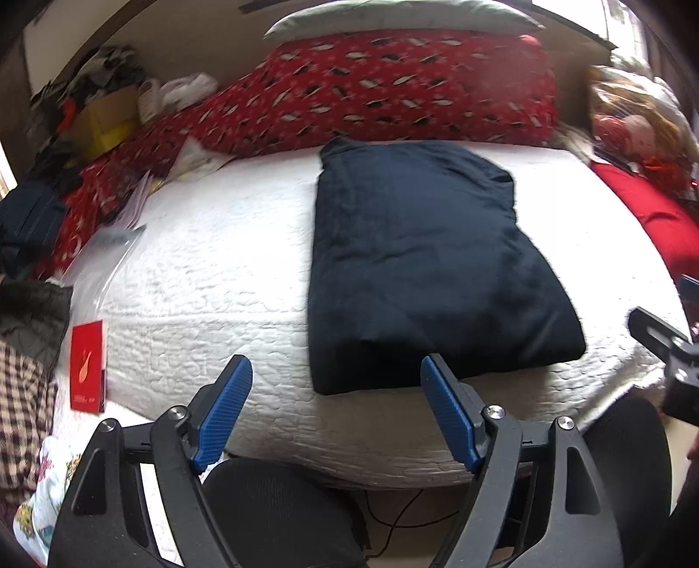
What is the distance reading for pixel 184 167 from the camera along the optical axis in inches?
25.06

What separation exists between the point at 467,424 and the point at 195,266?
0.344m

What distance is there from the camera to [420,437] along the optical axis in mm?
196

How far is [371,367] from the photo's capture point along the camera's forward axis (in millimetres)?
184

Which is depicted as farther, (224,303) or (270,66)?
(270,66)

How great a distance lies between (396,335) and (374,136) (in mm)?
576

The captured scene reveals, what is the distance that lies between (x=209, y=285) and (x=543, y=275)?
0.343 meters

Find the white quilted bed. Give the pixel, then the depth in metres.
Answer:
(209, 279), 0.295 metres

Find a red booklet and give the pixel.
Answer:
(89, 367)

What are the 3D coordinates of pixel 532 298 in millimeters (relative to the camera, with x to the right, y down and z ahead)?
(150, 8, 172)

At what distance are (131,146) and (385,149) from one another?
816mm

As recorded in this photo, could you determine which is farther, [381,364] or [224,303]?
[224,303]

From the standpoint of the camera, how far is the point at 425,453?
191mm

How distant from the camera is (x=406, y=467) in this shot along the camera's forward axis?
0.194 meters

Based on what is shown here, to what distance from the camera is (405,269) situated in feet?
0.665

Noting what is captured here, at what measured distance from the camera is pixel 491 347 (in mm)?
165

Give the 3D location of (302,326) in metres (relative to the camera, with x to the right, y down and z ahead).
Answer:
(-0.034, 0.035, 0.243)

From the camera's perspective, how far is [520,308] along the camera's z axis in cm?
17.0

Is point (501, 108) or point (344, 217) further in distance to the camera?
point (501, 108)

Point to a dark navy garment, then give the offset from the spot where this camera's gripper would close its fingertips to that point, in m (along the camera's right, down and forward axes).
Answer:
(428, 271), offset (0.067, -0.047, 0.066)
